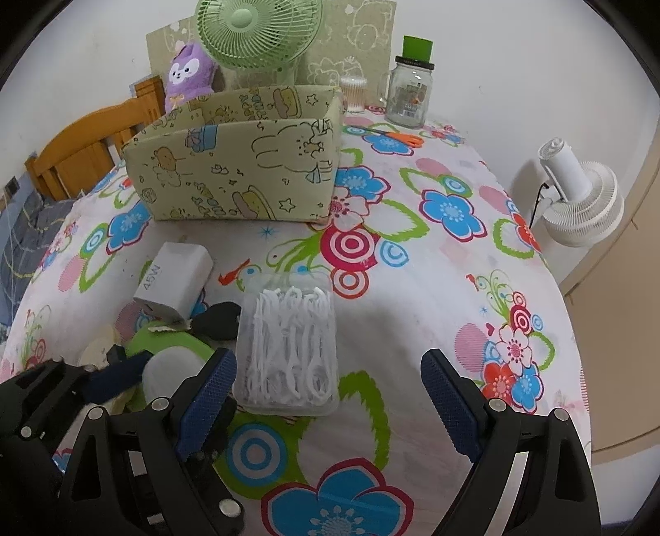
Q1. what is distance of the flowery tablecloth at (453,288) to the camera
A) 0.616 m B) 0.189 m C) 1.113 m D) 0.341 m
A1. B

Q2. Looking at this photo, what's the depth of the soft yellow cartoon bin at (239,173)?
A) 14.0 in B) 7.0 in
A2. B

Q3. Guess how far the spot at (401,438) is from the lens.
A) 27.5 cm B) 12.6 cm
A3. B

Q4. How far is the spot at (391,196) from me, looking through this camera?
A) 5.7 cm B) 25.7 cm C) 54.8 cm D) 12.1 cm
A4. B

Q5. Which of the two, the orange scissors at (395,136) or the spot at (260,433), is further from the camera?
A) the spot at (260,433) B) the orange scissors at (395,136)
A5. B

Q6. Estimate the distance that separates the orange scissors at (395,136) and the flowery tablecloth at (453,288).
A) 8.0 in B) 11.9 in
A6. B

